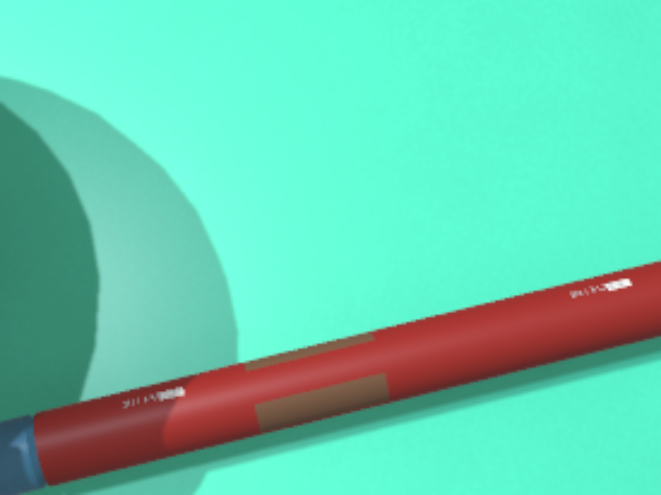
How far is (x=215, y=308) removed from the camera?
0.139 meters

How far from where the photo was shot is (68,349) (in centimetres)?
13.7

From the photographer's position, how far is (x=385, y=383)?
0.424 feet

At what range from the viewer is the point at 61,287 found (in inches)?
5.46

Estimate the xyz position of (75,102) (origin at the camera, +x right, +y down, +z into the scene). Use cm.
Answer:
(-3.7, -2.1, 14.5)

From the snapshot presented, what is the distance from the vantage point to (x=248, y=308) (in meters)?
0.139

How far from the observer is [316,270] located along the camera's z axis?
14.1 centimetres

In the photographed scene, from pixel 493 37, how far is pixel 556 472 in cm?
6.1

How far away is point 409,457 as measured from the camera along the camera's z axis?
13.6 cm

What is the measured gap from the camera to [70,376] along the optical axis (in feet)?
0.446

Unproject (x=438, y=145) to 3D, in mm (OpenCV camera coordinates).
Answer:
(15, -14, 147)
